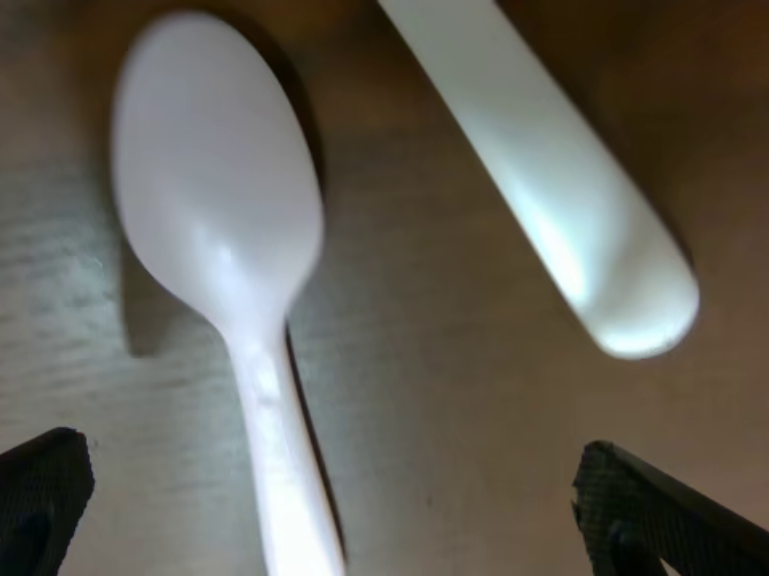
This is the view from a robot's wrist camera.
Aligning the TCP with the spoon at x=213, y=173 requires a shift to the left.
The approach-axis offset between the TCP and the spoon at x=213, y=173 is 1.3 centimeters.
On the wrist cam picture, the spoon at x=213, y=173 is away from where the fingers aim, vertically, by 5.3 centimeters up.
